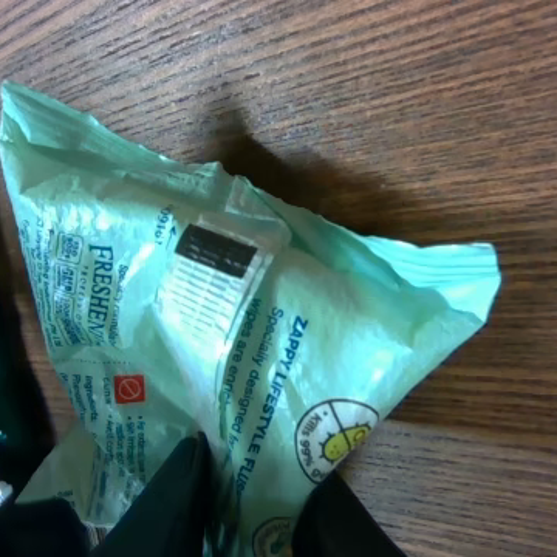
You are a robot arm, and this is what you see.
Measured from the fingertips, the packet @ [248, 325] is 3.5 cm away.
